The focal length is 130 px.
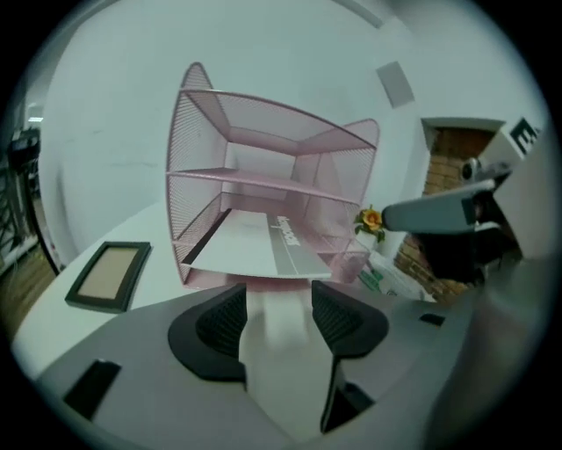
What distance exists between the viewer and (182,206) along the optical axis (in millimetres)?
143

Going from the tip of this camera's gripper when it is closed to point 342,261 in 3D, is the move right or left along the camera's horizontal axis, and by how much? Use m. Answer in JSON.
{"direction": "right", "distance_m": 0.095}

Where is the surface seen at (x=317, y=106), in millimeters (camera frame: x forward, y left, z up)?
(399, -141, 442)

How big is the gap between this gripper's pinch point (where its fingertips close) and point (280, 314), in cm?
8.4

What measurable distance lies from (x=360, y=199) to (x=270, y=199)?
326 mm

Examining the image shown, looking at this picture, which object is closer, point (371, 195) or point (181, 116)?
point (181, 116)

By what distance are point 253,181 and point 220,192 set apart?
0.996 feet

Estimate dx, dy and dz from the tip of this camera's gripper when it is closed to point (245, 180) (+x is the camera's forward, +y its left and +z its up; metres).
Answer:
(0.011, 0.041, 0.093)

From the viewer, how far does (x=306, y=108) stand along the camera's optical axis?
0.396 m

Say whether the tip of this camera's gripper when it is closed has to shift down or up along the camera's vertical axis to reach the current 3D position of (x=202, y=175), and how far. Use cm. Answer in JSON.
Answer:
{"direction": "up", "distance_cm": 9.8}

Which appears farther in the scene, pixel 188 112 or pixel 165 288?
pixel 165 288

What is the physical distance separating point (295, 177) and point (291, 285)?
0.308m

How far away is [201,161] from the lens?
18.0 cm

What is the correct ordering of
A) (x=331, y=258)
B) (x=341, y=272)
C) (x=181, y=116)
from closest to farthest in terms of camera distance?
(x=181, y=116) → (x=331, y=258) → (x=341, y=272)

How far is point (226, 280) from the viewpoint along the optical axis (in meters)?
0.187

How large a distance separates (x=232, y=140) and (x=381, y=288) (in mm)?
521

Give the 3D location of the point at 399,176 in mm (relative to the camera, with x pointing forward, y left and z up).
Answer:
(472, -555, 215)

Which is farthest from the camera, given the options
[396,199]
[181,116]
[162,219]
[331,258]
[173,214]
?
[396,199]

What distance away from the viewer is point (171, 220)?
0.121 meters

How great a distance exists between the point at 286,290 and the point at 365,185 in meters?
0.191

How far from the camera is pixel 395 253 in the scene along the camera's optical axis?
0.619 metres

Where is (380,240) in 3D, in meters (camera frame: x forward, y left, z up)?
(0.333, -0.295, -0.053)

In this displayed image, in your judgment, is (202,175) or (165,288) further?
(165,288)

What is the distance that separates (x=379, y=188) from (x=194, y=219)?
0.763 m

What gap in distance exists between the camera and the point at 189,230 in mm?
169

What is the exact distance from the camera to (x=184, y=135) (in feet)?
0.362

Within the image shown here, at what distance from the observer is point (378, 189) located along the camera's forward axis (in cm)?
57.6
